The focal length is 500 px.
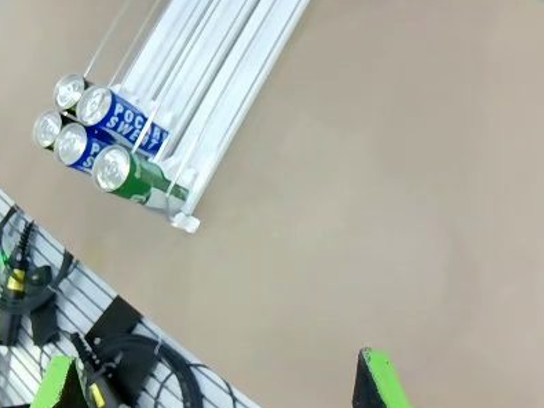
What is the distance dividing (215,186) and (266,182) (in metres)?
0.07

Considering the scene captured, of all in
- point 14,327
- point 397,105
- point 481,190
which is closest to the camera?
point 481,190

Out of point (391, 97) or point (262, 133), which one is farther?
point (262, 133)

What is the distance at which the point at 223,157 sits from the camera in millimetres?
636

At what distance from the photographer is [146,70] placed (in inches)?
27.79

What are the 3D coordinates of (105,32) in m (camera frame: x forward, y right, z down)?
(0.766, -0.272, -0.286)

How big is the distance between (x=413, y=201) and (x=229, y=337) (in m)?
0.27

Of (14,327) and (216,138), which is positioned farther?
(14,327)

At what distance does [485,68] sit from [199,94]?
0.37m

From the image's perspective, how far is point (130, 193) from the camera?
53.5cm

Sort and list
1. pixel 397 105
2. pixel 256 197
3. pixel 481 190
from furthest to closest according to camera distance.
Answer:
pixel 256 197, pixel 397 105, pixel 481 190

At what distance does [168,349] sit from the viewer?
76.3 cm

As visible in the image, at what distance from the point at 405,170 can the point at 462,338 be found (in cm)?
19.5

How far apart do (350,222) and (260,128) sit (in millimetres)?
166

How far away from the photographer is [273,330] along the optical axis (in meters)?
0.57

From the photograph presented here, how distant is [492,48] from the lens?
540mm

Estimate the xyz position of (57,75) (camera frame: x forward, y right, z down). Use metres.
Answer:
(0.789, -0.367, -0.224)

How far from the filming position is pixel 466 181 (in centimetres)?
52.5

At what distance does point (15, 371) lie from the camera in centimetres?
87.8

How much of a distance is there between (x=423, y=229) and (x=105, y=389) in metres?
0.55

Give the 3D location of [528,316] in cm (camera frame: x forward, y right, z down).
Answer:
(47.3, 27.2, 11.6)

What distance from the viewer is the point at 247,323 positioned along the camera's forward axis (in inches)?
22.86
